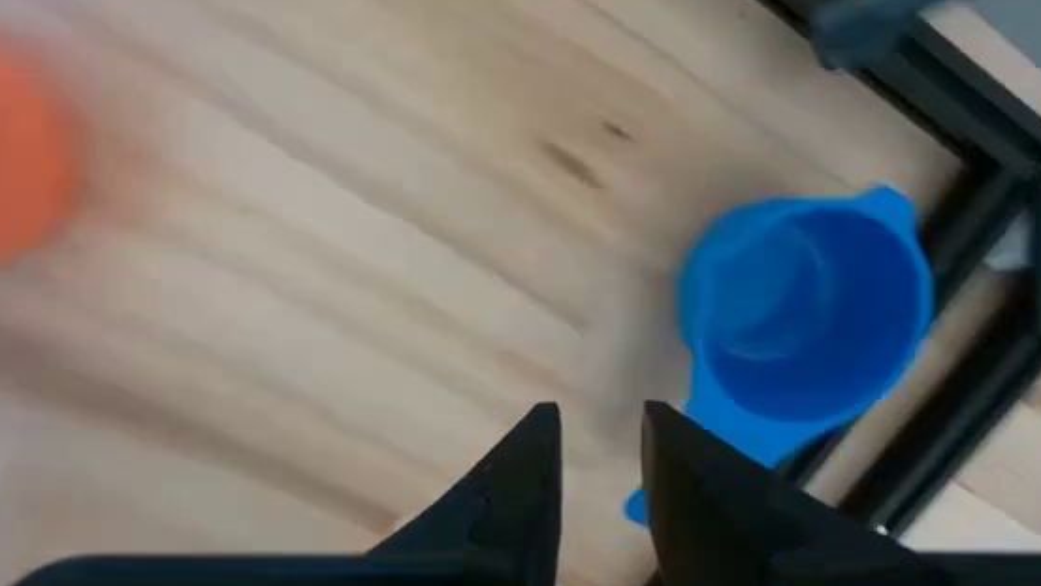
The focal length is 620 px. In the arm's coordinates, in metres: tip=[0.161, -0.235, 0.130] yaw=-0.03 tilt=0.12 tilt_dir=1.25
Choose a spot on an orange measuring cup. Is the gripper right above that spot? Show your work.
Orange measuring cup: at (12, 127)
Going straight down, the gripper lands at: (562, 279)
Gap right in the picture ≈ -0.196 m
Gap up in the picture ≈ 0.057 m
Picture right, in the arm's axes = (cos(yaw), sin(yaw)) = (cos(-0.03), sin(-0.03)) = (1.000, -0.030)
Picture up, in the arm's axes = (-sin(yaw), cos(yaw)) = (0.030, 1.000)
Move = gap right * picture right + gap up * picture up = -0.196 * (1.000, -0.030) + 0.057 * (0.030, 1.000) = (-0.194, 0.063) m
Goal = tip + move = (0.161, -0.235) + (-0.194, 0.063) = (-0.033, -0.172) m
Distance to move = sqrt((-0.194)^2 + 0.063^2) = 0.204 m
Lined up (within 0.02 m)? 0.204 >= 0.02, so no
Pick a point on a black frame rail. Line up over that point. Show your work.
Black frame rail: at (1032, 174)
Going straight down, the gripper lands at: (562, 279)
Gap right in the picture ≈ 0.176 m
Gap up in the picture ≈ 0.043 m
Picture right, in the arm's axes = (cos(yaw), sin(yaw)) = (cos(-0.03), sin(-0.03)) = (1.000, -0.030)
Picture up, in the arm's axes = (-sin(yaw), cos(yaw)) = (0.030, 1.000)
Move = gap right * picture right + gap up * picture up = 0.176 * (1.000, -0.030) + 0.043 * (0.030, 1.000) = (0.177, 0.038) m
Goal = tip + move = (0.161, -0.235) + (0.177, 0.038) = (0.338, -0.197) m
Distance to move = sqrt(0.177^2 + 0.038^2) = 0.181 m
Lined up before the move (within 0.02 m)? 0.181 >= 0.02, so no
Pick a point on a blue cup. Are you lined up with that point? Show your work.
Blue cup: at (806, 287)
Going straight down, the gripper lands at: (562, 279)
Gap right in the picture ≈ 0.099 m
Gap up in the picture ≈ -0.002 m
Picture right, in the arm's axes = (cos(yaw), sin(yaw)) = (cos(-0.03), sin(-0.03)) = (1.000, -0.030)
Picture up, in the arm's axes = (-sin(yaw), cos(yaw)) = (0.030, 1.000)
Move = gap right * picture right + gap up * picture up = 0.099 * (1.000, -0.030) + (-0.002) * (0.030, 1.000) = (0.099, -0.005) m
Goal = tip + move = (0.161, -0.235) + (0.099, -0.005) = (0.260, -0.240) m
Distance to move = sqrt(0.099^2 + (-0.005)^2) = 0.099 m
Lined up (within 0.02 m)? 0.099 >= 0.02, so no
